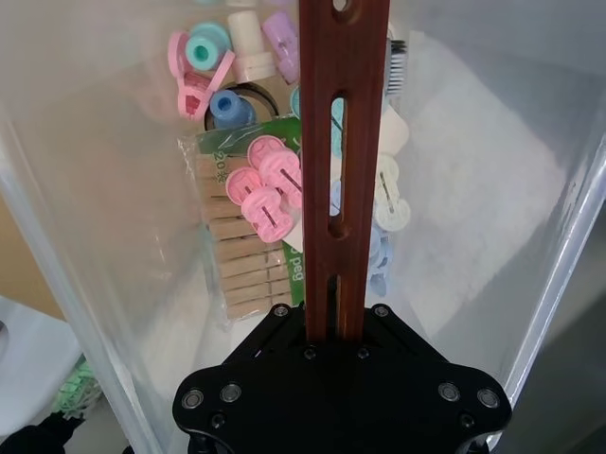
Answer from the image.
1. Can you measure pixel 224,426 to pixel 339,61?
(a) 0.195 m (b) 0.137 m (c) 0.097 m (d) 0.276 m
c
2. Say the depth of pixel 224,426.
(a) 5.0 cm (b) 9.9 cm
b
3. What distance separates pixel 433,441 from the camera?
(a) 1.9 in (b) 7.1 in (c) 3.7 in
c
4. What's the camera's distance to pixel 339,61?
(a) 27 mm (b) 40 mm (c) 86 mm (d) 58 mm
c
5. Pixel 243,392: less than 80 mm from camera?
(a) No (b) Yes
a
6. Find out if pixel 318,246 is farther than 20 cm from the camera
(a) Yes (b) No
b
